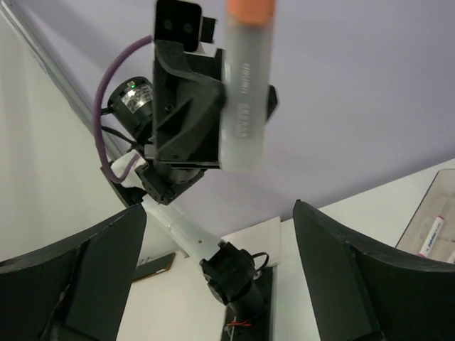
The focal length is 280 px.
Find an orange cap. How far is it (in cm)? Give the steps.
Pixel: (250, 12)
Edges: (228, 12), (274, 12)
Span in pixels = 274 − 228 = 46 px
Physical span ≈ 2.2 cm
Distance = focal length × physical span ÷ span in pixels = 280 × 2.2 ÷ 46 = 13.4 cm
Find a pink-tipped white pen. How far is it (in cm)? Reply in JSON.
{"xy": [439, 220], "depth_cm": 46.3}
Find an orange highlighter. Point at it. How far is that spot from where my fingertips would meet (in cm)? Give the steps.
Where the fingertips would meet: pixel (218, 208), depth ≈ 14.9 cm
Orange highlighter: pixel (247, 57), depth ≈ 13.6 cm
Forward = object depth − fingertip depth = 13.6 − 14.9 = -1.3 cm
Right of the fingertips ≈ 1.4 cm
Down from the fingertips ≈ -7.5 cm
Total distance = √(forward² + right² + down²) = √((-1.3)² + 1.4² + (-7.5)²) = 7.7 cm
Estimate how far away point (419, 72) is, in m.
0.559
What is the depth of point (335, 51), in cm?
57.1
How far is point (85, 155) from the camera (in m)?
0.780
